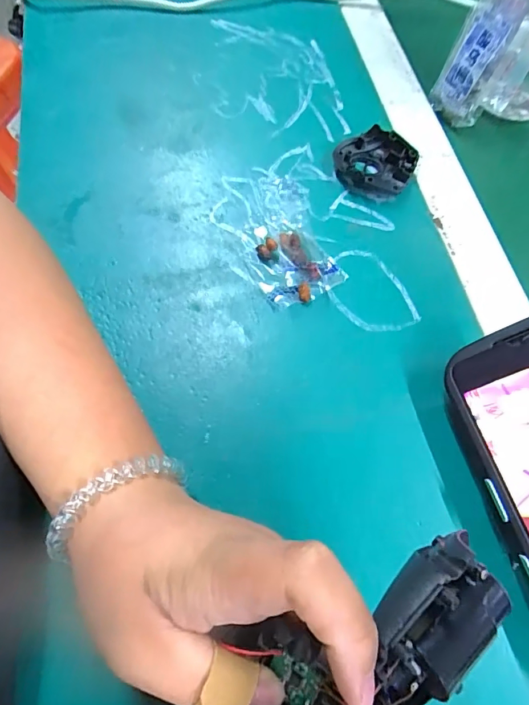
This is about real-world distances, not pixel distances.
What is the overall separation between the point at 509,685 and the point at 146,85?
494mm

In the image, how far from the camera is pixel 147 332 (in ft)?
0.915

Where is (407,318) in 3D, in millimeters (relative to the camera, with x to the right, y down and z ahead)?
(94, -22, 278)

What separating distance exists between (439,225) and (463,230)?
1.7 centimetres

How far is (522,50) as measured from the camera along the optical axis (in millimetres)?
319

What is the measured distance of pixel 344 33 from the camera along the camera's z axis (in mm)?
378

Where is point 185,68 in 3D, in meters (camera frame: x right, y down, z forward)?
(-0.071, -0.254, 0.381)

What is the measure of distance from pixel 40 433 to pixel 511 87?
1.413 ft

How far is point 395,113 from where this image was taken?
0.377m

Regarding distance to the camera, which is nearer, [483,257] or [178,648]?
[178,648]

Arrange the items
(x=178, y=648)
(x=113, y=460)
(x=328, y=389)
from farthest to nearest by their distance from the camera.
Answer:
(x=328, y=389) > (x=113, y=460) > (x=178, y=648)

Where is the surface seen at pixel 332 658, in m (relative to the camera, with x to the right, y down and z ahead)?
(0.018, 0.082, 0.114)

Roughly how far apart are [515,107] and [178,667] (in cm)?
48.3

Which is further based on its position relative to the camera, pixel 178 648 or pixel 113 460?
pixel 113 460

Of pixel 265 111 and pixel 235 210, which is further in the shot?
pixel 265 111

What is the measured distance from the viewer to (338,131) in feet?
1.143

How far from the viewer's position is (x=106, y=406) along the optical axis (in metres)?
0.210

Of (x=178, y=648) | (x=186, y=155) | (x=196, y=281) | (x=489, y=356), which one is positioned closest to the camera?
(x=178, y=648)

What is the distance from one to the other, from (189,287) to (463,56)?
0.281 meters

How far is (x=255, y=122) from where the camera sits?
35.4 cm

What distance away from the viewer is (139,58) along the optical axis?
39.4 cm

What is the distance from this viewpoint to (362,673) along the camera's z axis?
4.49 inches

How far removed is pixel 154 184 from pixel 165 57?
15.1cm
